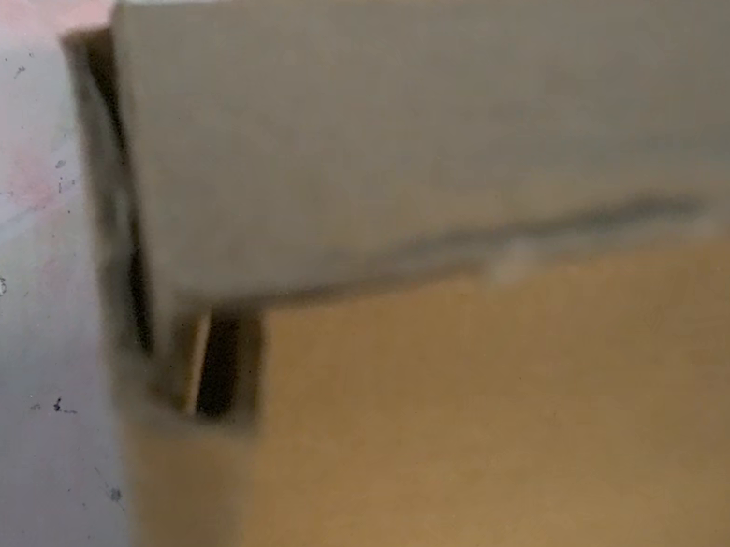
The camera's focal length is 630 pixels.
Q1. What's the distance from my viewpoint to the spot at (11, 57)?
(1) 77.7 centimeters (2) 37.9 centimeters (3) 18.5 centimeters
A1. 3

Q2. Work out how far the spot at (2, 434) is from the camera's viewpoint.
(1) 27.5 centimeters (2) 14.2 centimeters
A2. 2

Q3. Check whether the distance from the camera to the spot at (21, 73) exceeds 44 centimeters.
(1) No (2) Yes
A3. 1

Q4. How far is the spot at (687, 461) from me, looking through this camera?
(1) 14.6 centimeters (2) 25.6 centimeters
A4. 1

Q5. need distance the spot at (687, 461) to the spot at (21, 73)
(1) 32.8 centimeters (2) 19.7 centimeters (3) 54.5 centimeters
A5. 2

